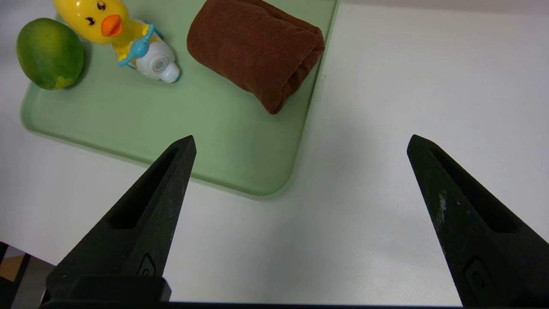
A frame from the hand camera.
- Does the spot at (339, 42) fall at a range of less than 20 cm from the camera? Return JSON.
- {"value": false}
- Does the spot at (161, 181) fall at a range of less than 6 cm from the camera? Return JSON.
- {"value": false}
- Does the spot at (475, 273) fall at a range of less than 10 cm from the camera? Return JSON.
- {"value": true}
- Does the spot at (28, 192) fall at a range of less than 20 cm from the camera? Return JSON.
- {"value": false}
- Does the spot at (295, 268) fall at a range of less than 20 cm from the camera? Return JSON.
- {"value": false}
